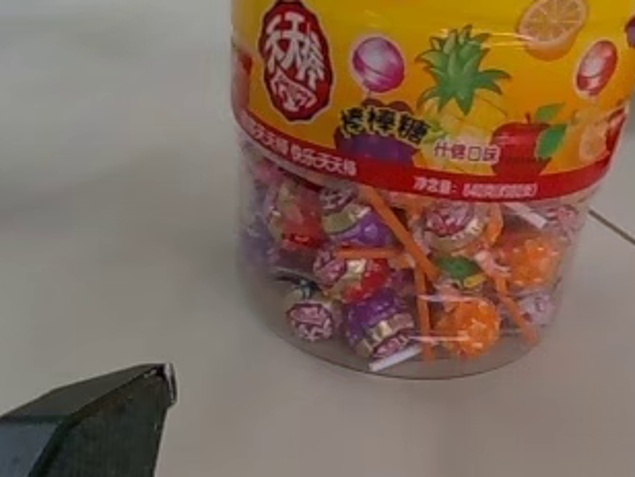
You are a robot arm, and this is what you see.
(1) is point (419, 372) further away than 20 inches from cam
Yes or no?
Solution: No.
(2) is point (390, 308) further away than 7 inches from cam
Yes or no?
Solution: Yes.
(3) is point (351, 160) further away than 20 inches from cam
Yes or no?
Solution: No.
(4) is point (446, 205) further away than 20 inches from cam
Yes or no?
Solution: No.
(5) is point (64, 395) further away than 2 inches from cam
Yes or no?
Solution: Yes.
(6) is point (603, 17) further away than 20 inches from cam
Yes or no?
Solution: No.
